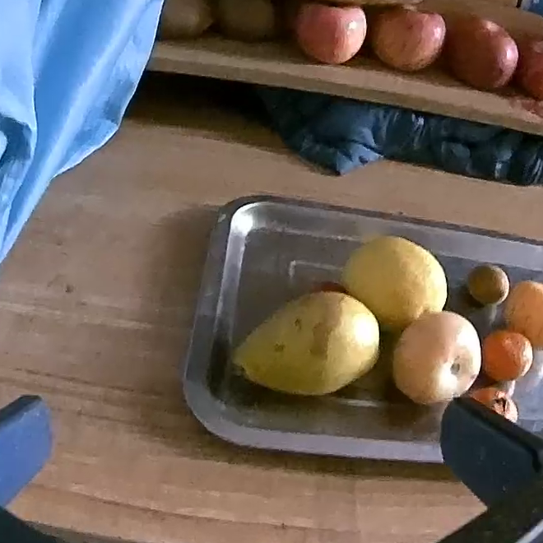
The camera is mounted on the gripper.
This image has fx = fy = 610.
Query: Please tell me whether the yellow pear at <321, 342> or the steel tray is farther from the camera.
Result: the steel tray
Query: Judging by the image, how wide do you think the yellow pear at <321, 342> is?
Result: 0.049 m
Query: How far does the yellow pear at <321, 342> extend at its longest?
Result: 0.069 m
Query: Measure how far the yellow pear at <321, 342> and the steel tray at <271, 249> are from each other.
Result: 0.129 m
